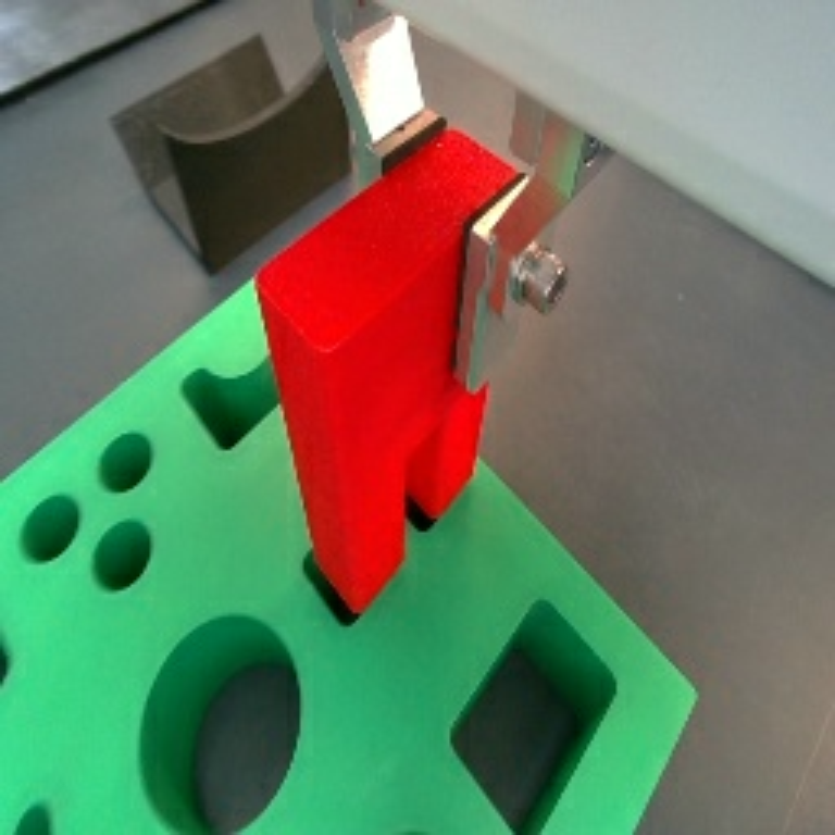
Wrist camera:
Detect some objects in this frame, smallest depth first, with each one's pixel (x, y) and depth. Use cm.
green board with holes: [174, 657]; 17.8 cm
dark brown curved block: [223, 151]; 28.7 cm

